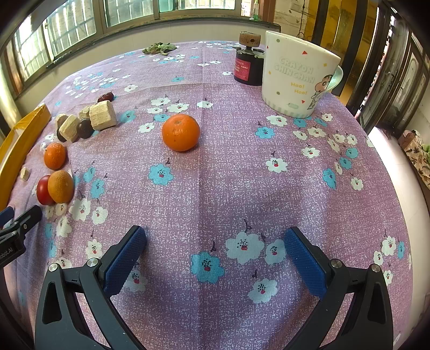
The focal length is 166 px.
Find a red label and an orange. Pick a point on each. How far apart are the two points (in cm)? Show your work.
Red label: at (247, 67), depth ≈ 21.1 cm
Orange: at (180, 132), depth ≈ 13.4 cm
Difference in the image plane ≈ 15.7 cm
Depth difference = 21.1 − 13.4 = 7.7 cm
Distance = √(difference in the image plane² + depth difference²) = √(15.7² + 7.7²) = 17.5 cm
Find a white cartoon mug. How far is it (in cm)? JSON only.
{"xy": [296, 73], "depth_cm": 13.6}
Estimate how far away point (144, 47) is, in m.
0.805
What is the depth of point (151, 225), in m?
0.113
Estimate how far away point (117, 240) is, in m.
0.104
